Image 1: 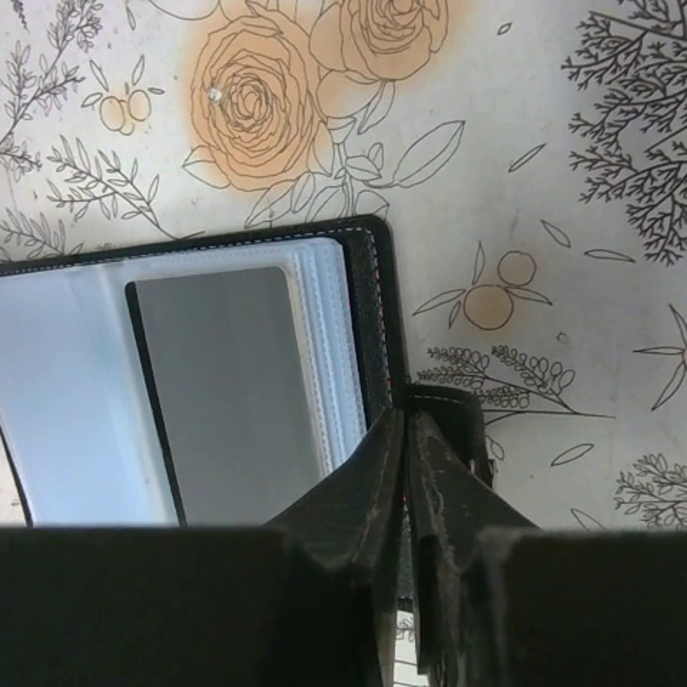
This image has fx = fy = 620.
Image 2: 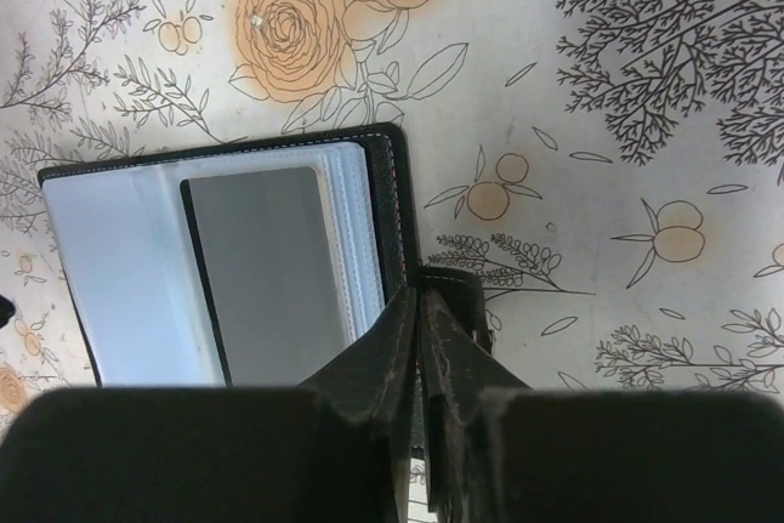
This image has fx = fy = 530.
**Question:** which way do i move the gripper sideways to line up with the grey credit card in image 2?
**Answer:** left

